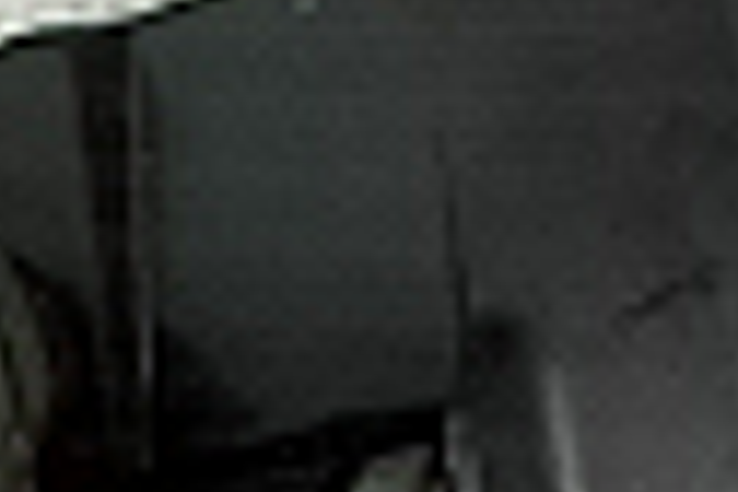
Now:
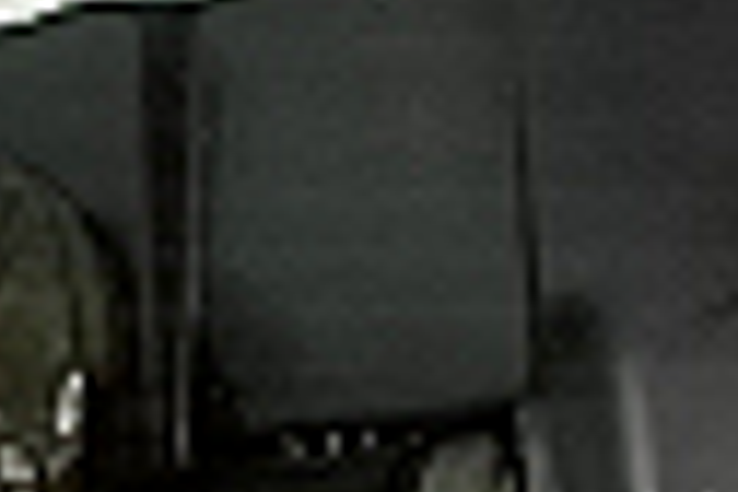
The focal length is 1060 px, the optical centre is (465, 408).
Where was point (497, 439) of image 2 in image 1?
[429, 445]
